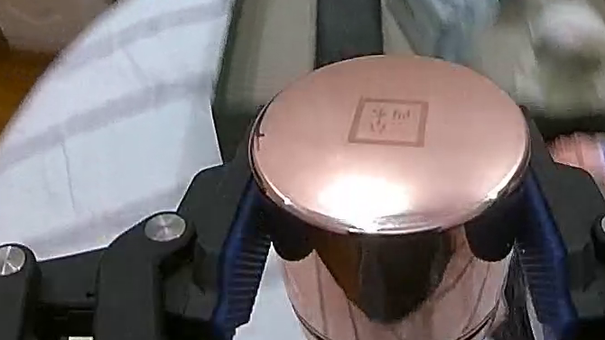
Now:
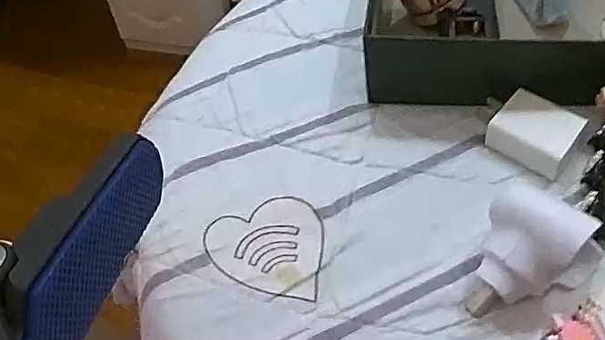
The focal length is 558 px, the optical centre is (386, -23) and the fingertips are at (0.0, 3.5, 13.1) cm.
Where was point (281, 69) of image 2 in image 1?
[123, 125]
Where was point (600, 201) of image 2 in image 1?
[511, 311]
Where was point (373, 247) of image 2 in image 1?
out of view
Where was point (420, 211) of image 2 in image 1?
[287, 322]
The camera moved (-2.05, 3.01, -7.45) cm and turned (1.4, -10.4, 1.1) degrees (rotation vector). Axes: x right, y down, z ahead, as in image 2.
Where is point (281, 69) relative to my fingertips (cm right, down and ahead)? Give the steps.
Match in image 1: (123, 125)
Lens distortion: too large to triangulate
Depth by eye ≈ 37.6 cm
Right of the camera ≈ -7.3 cm
Down from the camera ≈ 6.4 cm
From the fingertips = (right, down, depth) − fingertips = (-7.3, 6.4, 37.6) − (0.0, 3.5, 13.1) = (-7.3, 2.9, 24.5) cm
If I closed now, would that point be between the fingertips? no
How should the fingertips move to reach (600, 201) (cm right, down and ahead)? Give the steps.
Match in image 1: (511, 311)
Lens distortion: too large to triangulate
Depth by eye ≈ 26.9 cm
Right of the camera ≈ 11.6 cm
Down from the camera ≈ 12.2 cm
From the fingertips = (right, down, depth) − fingertips = (11.6, 12.2, 26.9) − (0.0, 3.5, 13.1) = (11.6, 8.7, 13.8) cm
If I closed now, would that point be between the fingertips? no
